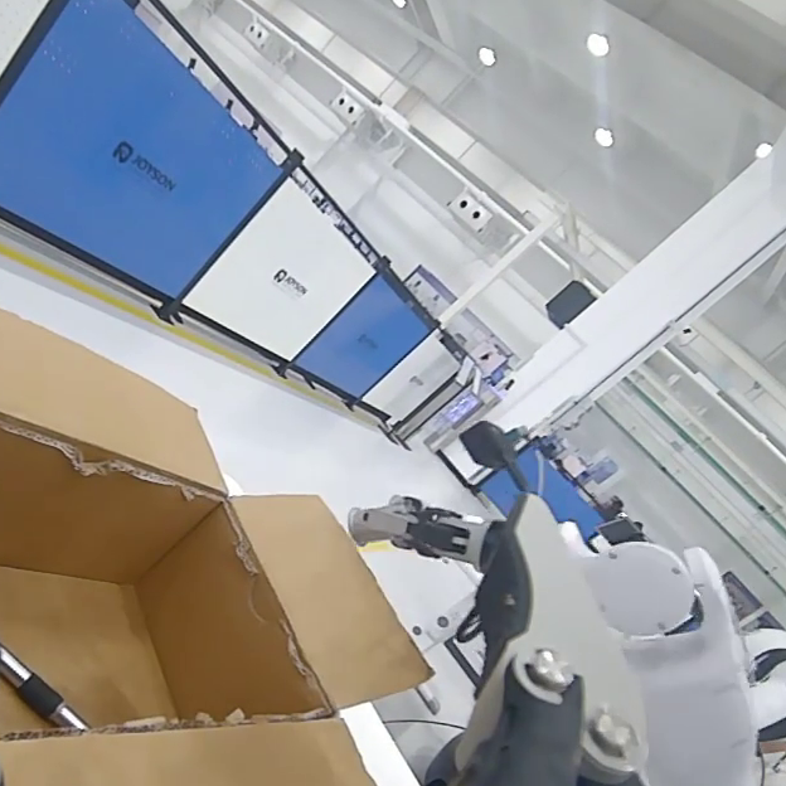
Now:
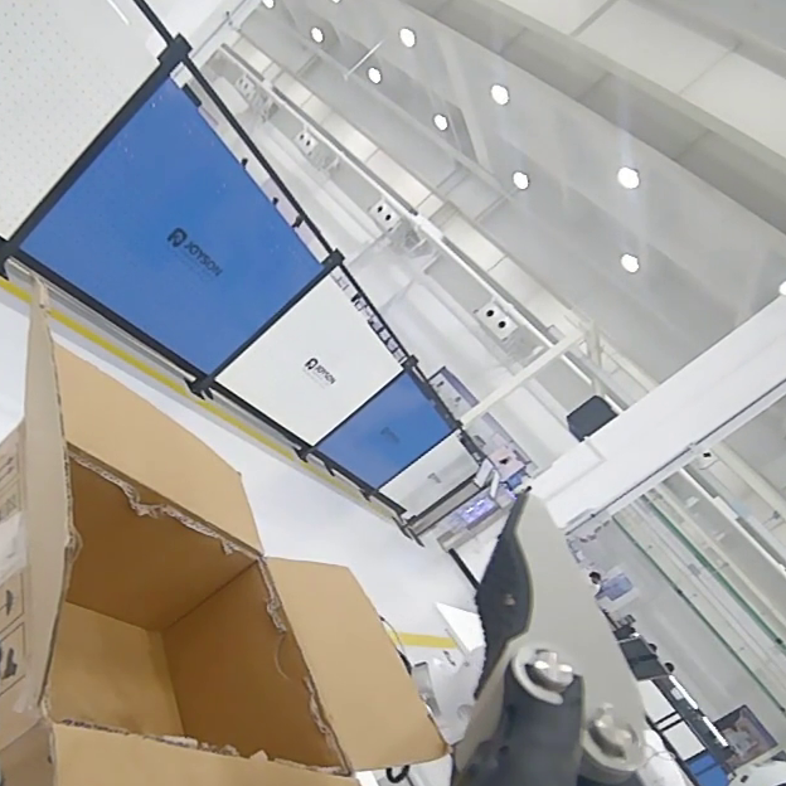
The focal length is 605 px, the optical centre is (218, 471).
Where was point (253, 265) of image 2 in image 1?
[210, 176]
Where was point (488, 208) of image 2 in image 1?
[454, 90]
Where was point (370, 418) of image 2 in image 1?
[347, 326]
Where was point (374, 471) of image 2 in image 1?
[355, 380]
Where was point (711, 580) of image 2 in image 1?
[694, 454]
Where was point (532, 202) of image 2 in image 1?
[500, 79]
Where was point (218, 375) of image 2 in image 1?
[185, 298]
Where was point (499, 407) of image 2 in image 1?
[478, 301]
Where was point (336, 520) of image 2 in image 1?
[320, 435]
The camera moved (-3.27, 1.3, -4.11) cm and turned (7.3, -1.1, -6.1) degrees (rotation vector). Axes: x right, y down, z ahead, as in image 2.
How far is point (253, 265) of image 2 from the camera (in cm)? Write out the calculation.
In image 1: (210, 176)
Lens distortion: small
Without the rotation = (210, 176) rotated by (-7.3, 1.1, 6.1) degrees = (248, 267)
Shift in x = 248 - 253 = -5 px, too small to triangulate
Estimated depth ≈ 310.7 cm
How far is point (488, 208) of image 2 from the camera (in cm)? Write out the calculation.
In image 1: (454, 90)
Lens distortion: too large to triangulate
Estimated depth ≈ 860.0 cm
